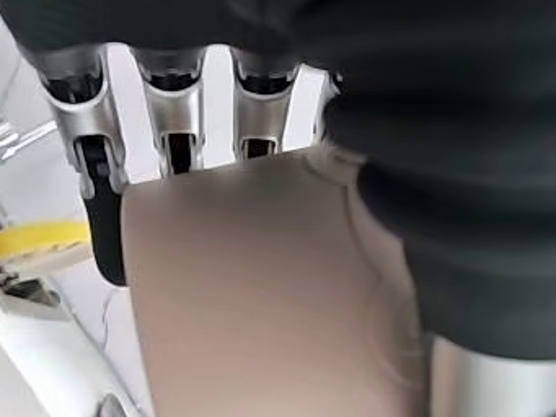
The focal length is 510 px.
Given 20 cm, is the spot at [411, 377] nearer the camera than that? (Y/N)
Y
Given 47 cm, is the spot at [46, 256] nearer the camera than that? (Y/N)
N
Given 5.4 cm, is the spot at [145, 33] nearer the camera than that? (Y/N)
N
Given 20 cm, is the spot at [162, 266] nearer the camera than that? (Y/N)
Y
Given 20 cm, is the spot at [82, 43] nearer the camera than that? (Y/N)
Y
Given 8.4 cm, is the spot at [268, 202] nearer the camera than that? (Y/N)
N
